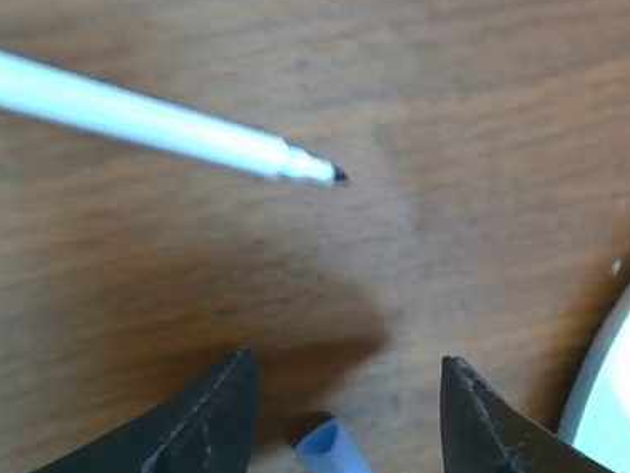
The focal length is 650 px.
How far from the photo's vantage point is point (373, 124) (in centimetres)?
15.4

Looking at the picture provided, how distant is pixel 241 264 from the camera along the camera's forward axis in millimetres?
149

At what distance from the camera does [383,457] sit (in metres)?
0.167

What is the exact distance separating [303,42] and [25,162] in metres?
0.062

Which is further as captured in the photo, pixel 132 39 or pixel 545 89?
pixel 545 89

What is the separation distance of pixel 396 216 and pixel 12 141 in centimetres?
8.4

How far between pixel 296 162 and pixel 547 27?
0.075 meters

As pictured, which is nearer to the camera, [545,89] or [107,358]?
[107,358]

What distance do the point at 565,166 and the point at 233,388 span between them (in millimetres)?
107

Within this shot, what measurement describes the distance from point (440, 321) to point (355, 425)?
0.112 feet

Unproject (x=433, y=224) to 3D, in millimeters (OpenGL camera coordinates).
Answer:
(30, 3, -162)

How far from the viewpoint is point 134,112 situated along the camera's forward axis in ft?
0.443

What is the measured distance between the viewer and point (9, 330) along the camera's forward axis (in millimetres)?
137

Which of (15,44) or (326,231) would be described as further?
(326,231)

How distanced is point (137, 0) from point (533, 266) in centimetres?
11.6

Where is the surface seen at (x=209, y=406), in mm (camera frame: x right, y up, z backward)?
(-17, -28, -109)

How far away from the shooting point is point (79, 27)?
5.24 inches

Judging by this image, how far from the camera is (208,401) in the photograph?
111 millimetres

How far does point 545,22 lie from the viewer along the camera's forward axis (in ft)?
0.536

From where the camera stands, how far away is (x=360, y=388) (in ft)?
0.533

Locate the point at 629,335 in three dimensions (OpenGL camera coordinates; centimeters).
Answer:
(8.7, -2.7, -17.0)
